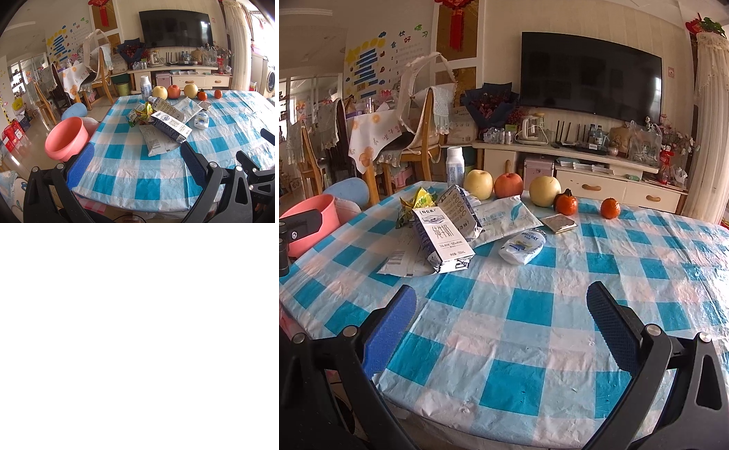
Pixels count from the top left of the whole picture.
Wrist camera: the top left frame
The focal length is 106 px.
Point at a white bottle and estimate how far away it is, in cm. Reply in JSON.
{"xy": [145, 87], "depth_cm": 50.7}
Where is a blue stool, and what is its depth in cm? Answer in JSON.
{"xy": [74, 110], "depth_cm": 67.8}
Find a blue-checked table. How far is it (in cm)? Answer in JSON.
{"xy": [137, 171], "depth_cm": 24.4}
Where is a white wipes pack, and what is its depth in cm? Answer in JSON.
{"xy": [188, 107], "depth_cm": 39.1}
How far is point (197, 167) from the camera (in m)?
0.069
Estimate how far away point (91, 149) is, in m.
0.101
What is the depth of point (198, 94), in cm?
48.0
